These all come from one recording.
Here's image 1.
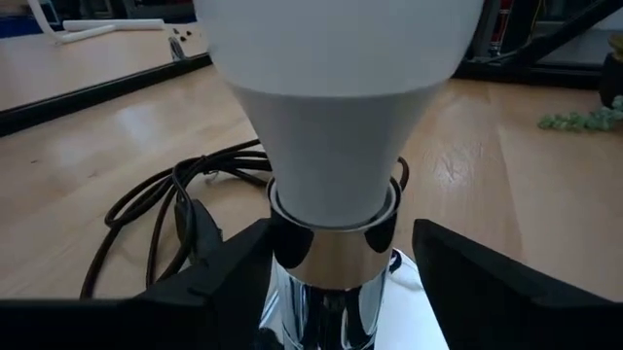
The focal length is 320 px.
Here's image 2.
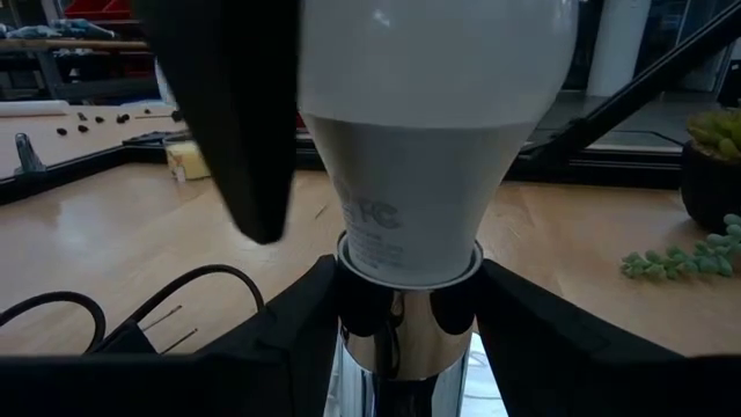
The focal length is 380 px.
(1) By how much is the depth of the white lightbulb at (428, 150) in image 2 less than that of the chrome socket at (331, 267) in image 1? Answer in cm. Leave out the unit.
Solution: 2.4
